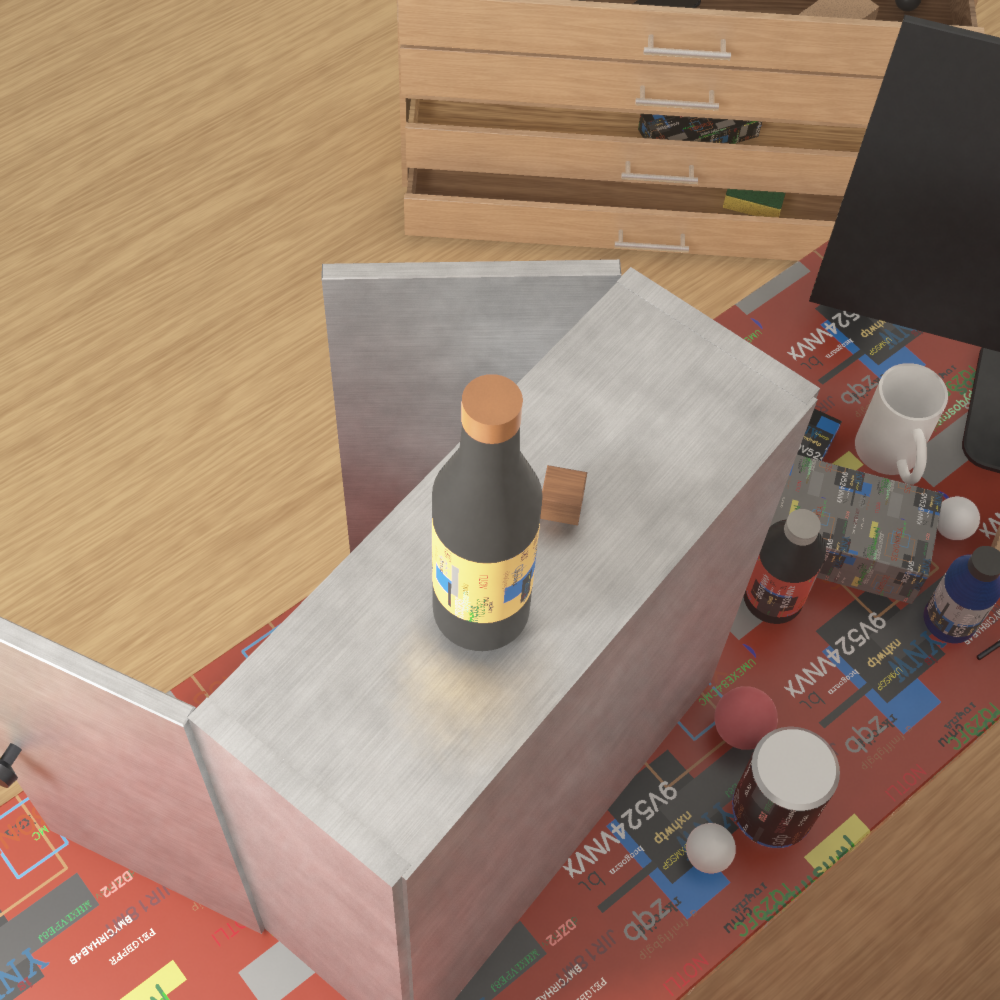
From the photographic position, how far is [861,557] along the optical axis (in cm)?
146.7

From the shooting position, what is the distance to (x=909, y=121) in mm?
1345

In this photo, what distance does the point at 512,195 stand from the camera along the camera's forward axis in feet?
8.991

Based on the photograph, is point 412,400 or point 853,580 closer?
point 412,400

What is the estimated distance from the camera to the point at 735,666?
1473mm

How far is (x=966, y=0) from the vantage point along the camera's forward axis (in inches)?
90.65

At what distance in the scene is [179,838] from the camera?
1.170 metres

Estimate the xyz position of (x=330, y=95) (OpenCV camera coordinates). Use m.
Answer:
(-0.310, -0.739, 2.861)

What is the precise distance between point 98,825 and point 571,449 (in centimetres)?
52.9

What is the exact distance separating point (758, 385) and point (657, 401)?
2.78 inches

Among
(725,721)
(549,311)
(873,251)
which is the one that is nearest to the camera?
(549,311)

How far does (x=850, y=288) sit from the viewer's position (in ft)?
5.071

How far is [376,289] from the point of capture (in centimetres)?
110.4

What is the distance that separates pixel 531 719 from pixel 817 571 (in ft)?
1.850

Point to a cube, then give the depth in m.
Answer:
(563, 495), 0.979 m

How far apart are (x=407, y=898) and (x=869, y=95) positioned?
1.782m

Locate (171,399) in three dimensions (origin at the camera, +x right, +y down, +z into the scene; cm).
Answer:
(-52.9, -16.2, 252.0)

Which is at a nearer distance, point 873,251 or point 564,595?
point 564,595

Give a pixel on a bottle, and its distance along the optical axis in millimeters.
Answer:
(964, 596), 1421 millimeters
